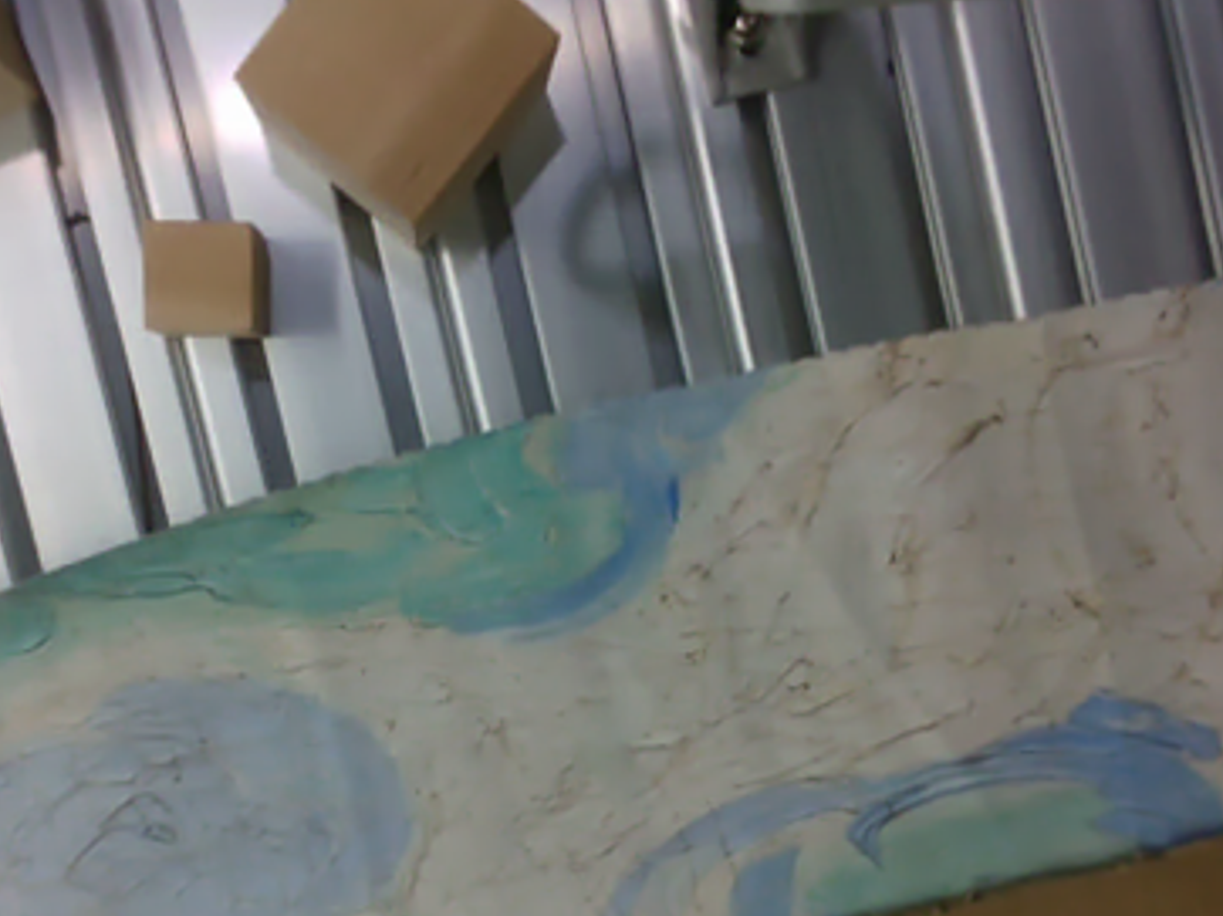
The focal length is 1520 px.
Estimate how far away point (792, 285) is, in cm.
44.8
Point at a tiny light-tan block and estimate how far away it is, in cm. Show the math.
Position in the image: (204, 255)
Edge pixels: (146, 280), (268, 280)
Apparent size = 268 - 146 = 122 px
Real size ≈ 3.3 cm
Depth = focal length × real size / apparent size = 1520 × 3.3 / 122 = 41.1 cm
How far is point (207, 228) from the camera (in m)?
0.42
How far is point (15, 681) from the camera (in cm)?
45.2
